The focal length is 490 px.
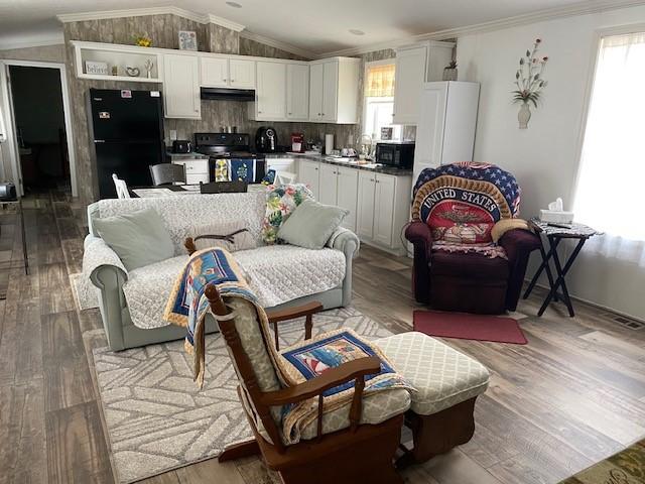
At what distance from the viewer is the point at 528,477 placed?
2096 mm

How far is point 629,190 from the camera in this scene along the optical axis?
12.1 ft

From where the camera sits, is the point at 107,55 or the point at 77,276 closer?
the point at 77,276

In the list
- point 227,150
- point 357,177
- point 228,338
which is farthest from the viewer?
point 227,150

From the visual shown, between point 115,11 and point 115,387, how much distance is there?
530 centimetres

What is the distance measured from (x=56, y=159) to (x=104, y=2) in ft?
16.4

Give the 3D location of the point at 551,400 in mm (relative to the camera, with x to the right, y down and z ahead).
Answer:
(1250, 865, 2678)

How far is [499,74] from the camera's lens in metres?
4.63

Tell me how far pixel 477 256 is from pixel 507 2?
2139mm

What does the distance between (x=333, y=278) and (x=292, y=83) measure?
4461mm

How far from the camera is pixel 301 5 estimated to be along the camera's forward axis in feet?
17.4

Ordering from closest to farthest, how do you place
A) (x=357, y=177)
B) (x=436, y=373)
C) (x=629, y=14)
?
1. (x=436, y=373)
2. (x=629, y=14)
3. (x=357, y=177)

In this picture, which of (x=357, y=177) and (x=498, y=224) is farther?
(x=357, y=177)

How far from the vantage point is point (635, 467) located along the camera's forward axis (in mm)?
1520

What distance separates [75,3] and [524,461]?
6063 mm

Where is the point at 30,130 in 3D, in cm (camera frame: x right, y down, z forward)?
(-575, -219, 967)

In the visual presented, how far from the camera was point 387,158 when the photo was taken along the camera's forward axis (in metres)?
5.54

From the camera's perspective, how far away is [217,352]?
3.09m

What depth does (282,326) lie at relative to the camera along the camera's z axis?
3.51 meters

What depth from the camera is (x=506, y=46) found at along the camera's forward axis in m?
4.54

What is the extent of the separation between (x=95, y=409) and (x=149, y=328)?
2.06 ft

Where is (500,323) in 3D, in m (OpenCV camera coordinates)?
(1.32, 0.60, 3.64)

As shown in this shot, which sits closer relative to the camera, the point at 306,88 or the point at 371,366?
the point at 371,366
